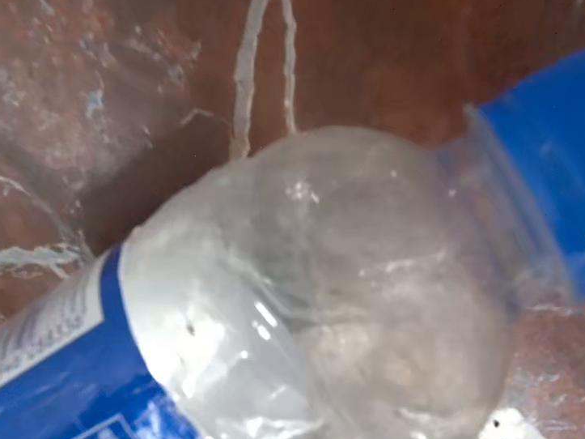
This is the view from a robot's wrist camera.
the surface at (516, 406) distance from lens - 13 cm
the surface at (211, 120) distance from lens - 11 cm
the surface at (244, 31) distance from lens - 11 cm
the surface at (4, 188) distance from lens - 12 cm
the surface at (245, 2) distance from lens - 10 cm
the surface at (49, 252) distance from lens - 13 cm
